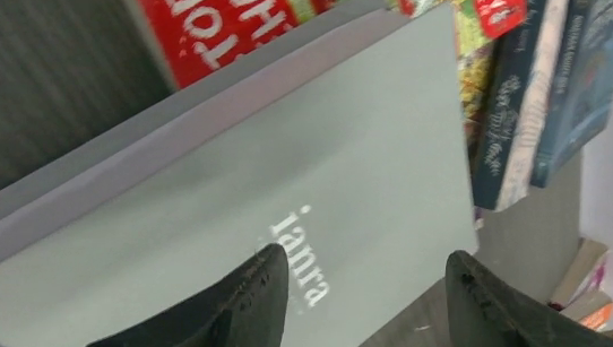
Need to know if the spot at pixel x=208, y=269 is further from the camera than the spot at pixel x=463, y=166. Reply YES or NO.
NO
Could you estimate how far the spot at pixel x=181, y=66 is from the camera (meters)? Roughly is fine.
0.19 meters
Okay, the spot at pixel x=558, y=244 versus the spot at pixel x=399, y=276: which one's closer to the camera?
the spot at pixel x=399, y=276
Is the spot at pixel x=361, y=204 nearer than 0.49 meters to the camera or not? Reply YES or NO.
YES
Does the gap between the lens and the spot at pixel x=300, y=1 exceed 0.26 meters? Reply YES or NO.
NO
